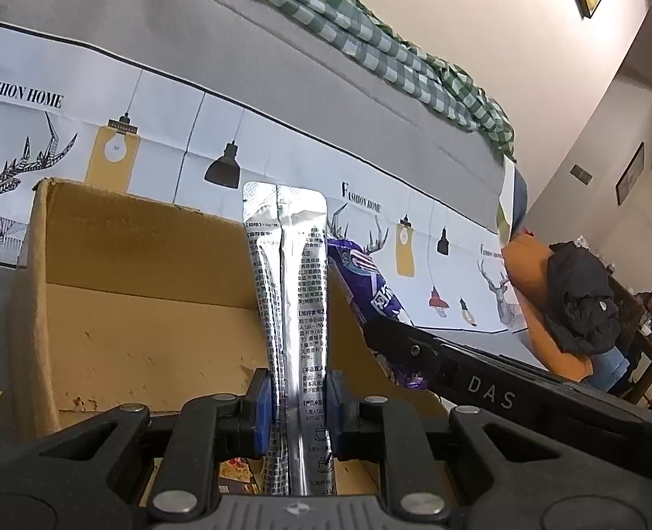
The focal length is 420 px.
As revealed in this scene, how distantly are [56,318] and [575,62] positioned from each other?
1.943m

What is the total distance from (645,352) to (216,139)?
3049 mm

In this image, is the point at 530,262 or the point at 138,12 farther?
the point at 530,262

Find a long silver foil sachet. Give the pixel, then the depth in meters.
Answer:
(288, 297), 0.154 meters

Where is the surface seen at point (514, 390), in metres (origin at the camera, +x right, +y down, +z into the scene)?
(0.065, 0.042, 0.128)

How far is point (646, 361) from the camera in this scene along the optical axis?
2463 millimetres

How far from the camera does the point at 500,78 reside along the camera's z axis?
46.61 inches

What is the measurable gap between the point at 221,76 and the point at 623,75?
3.219 metres

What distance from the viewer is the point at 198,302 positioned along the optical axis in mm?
423

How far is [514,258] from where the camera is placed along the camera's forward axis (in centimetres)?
131.1

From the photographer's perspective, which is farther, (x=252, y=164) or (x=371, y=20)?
(x=371, y=20)

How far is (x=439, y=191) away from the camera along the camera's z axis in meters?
0.992

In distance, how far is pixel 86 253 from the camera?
314 millimetres

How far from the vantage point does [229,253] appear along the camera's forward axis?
1.321 ft

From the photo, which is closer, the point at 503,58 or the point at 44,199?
the point at 44,199

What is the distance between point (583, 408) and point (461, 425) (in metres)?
0.062

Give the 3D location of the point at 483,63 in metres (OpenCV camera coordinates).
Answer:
(0.480, -0.606, 1.099)

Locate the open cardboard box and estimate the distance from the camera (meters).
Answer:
[132, 331], 0.334 meters

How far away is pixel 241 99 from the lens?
1.875 ft
